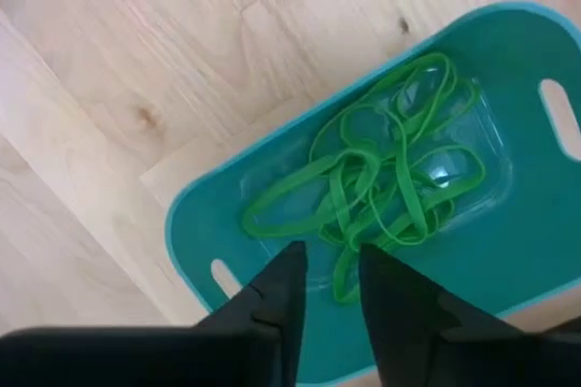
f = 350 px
what depth is the teal basket located at (516, 232) at
Reply in plain English.
The z-distance from the camera to the teal basket located at (516, 232) is 15.5 cm.

To center the gripper on the teal basket located at (516, 232), go left or right? Reply in plain English.
Relative to my fingers, the teal basket located at (516, 232) is on my right.

